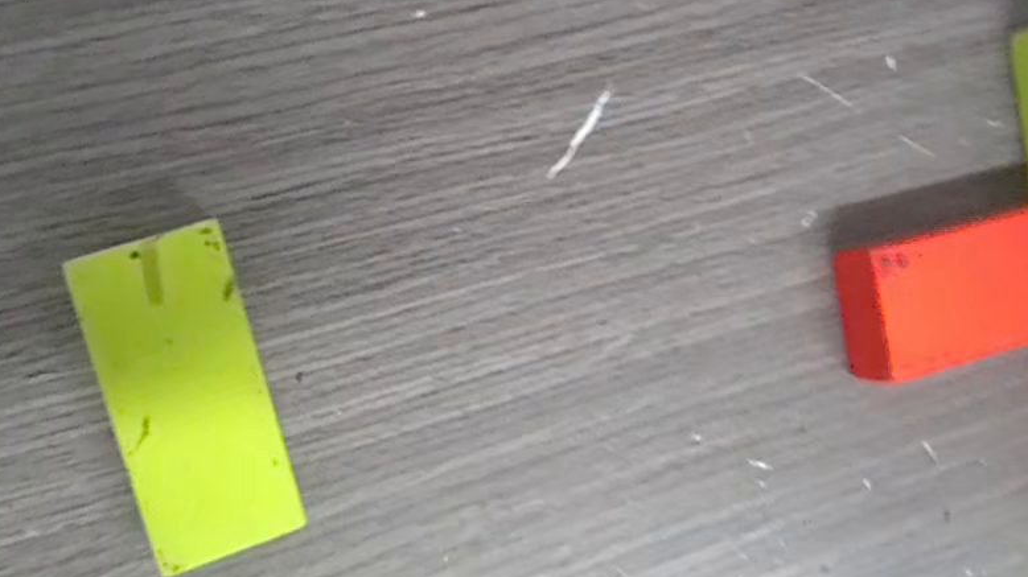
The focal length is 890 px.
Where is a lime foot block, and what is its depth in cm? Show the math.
Location: (161, 309)
Opposite edges: (139, 240), (235, 552)
Span in the image = √((235 - 139)² + (552 - 240)²) = 326 px
Real span ≈ 6.0 cm
Depth = focal length × real span / span in the image = 890 × 6.0 / 326 = 16.4 cm
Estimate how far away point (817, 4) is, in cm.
21.1
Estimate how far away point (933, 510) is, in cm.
22.3
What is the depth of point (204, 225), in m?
0.170
